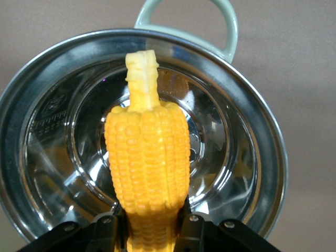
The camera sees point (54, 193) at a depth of 7.7 inches.
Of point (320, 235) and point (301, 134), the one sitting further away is point (320, 235).
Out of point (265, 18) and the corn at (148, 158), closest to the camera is the corn at (148, 158).
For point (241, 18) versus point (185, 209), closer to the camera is point (185, 209).
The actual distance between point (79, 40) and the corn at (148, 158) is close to 3.3 inches.
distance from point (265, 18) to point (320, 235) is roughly 13.3 inches
